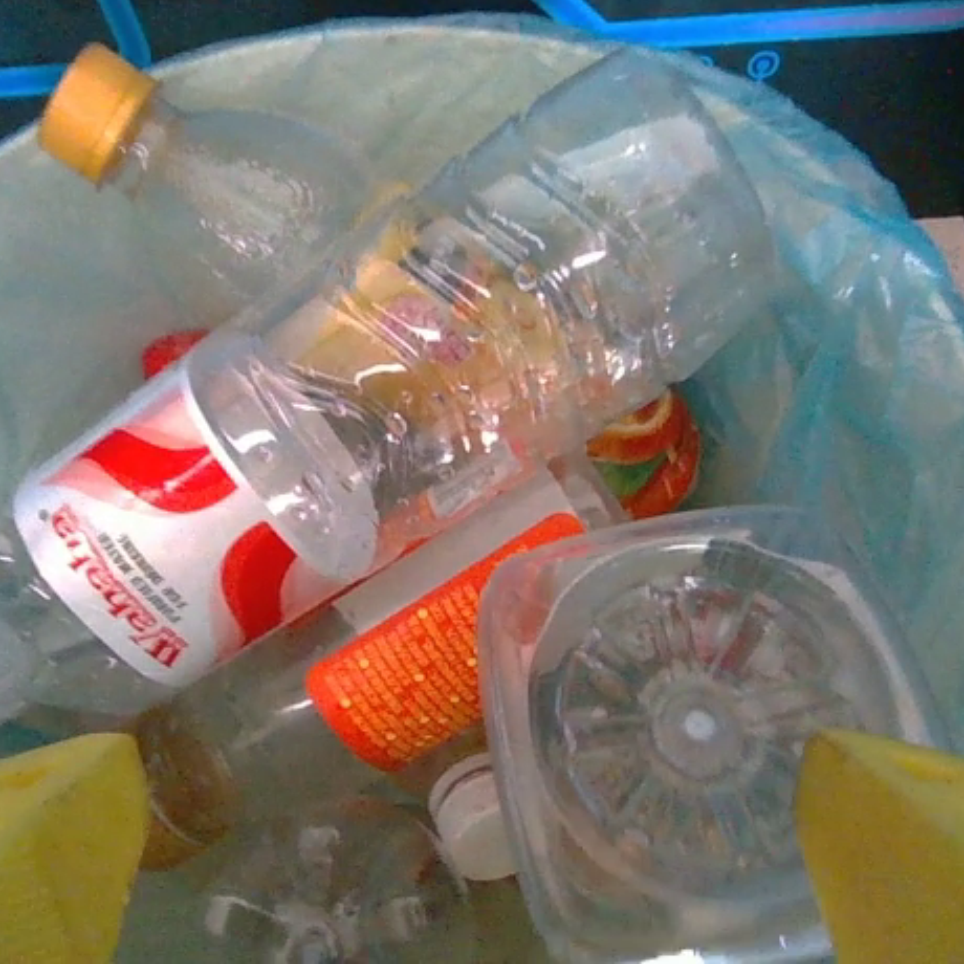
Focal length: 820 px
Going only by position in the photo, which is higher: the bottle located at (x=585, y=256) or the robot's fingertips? the bottle located at (x=585, y=256)
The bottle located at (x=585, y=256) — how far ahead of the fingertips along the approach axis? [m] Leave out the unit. 0.105
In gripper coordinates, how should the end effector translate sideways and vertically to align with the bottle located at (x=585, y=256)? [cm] 2.5 to the right, then 3.6 up
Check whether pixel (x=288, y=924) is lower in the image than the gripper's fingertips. yes
